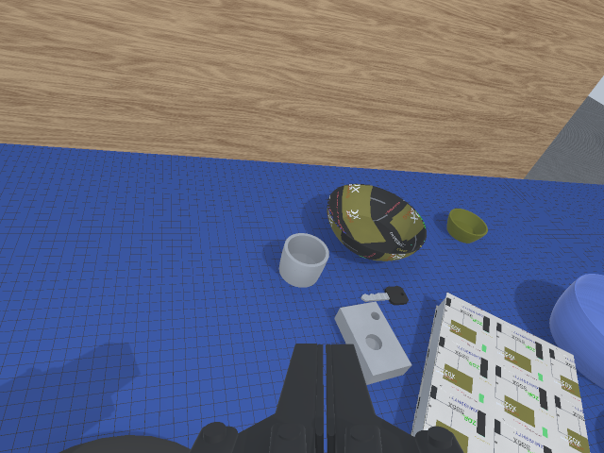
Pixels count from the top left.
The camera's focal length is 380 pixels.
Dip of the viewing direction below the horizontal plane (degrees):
40°
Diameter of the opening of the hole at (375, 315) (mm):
9 mm
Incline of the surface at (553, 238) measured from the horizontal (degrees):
0°
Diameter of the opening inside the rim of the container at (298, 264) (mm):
39 mm
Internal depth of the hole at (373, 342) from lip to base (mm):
7 mm
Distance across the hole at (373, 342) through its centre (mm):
16 mm
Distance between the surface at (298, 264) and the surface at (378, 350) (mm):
106 mm
